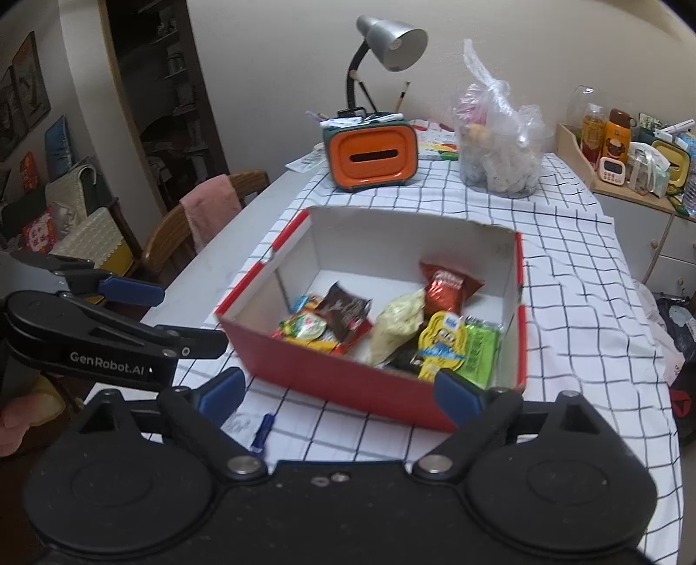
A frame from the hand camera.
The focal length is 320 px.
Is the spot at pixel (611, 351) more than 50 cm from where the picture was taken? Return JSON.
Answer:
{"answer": false}
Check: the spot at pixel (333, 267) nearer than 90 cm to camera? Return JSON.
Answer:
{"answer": true}
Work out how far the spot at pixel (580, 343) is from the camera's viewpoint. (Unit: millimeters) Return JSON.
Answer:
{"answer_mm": 319}
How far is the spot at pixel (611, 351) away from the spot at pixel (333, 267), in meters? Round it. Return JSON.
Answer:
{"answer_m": 0.41}
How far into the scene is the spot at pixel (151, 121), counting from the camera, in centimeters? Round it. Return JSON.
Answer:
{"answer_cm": 275}
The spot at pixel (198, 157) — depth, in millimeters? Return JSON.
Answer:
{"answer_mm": 2863}
